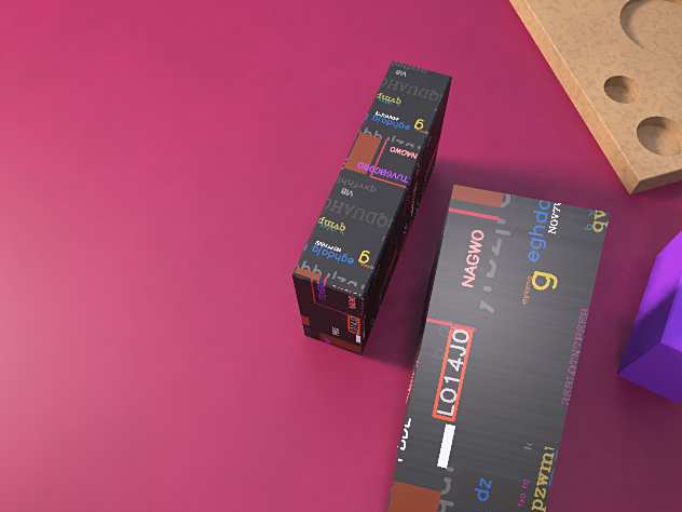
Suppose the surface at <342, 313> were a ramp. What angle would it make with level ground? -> approximately 90°
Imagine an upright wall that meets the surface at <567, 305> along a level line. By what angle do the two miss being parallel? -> approximately 61°
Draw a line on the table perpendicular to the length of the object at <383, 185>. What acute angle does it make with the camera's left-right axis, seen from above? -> approximately 23°
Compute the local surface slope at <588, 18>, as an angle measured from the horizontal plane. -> approximately 0°
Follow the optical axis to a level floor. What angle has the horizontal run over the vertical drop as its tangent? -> approximately 27°
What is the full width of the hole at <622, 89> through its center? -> approximately 2 cm
